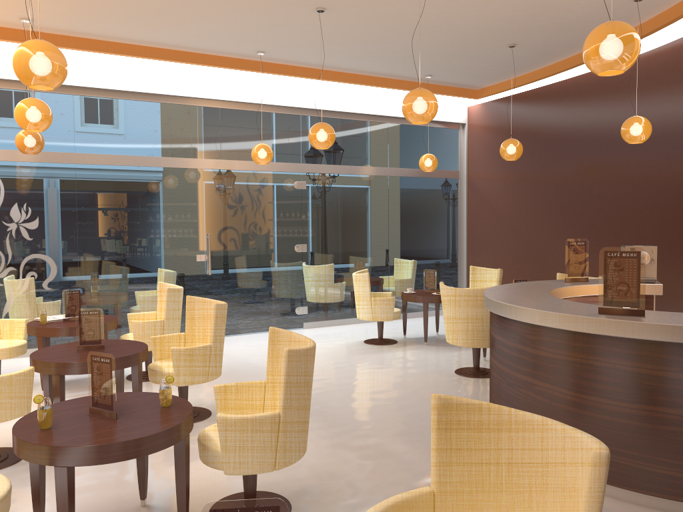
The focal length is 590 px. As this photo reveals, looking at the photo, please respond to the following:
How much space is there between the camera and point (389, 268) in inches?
403

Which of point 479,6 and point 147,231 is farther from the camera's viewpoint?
point 147,231

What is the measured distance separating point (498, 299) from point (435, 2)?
11.5ft

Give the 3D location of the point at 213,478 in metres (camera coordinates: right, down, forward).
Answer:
(-0.84, 1.47, 3.90)

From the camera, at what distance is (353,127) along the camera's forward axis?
9.78 metres

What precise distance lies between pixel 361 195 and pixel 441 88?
7.42 ft

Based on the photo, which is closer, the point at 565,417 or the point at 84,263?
the point at 565,417

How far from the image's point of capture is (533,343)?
3970 millimetres

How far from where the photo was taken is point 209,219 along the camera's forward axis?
8.69 m

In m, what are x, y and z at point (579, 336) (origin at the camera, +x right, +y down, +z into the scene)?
(1.47, 0.50, 3.65)

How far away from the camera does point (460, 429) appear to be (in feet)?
7.26

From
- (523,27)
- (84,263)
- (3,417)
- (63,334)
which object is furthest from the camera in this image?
(84,263)

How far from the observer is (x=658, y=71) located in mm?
7217

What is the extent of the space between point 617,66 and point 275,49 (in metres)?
5.49

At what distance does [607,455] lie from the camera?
5.45ft

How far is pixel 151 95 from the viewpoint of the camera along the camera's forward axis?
822 cm

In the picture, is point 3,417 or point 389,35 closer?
point 3,417

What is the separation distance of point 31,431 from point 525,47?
7309 millimetres

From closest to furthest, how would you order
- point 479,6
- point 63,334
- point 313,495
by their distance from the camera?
point 313,495 < point 63,334 < point 479,6

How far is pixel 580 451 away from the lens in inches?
72.8

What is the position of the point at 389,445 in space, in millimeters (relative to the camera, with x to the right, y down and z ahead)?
(359, 1429, 4454)

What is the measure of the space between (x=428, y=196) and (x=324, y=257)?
2335mm

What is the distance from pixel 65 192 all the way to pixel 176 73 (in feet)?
7.29
